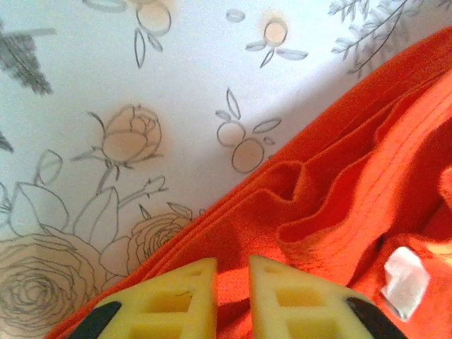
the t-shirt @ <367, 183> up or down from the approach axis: Up.
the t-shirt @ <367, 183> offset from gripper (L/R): Right 4.4 cm.
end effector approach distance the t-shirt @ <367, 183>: 0.9 cm.
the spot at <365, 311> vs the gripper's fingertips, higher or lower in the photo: Lower.
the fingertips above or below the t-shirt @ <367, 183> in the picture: Below.
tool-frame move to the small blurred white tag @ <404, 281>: Right 6.4 cm, down 1.1 cm and forward 0.5 cm.
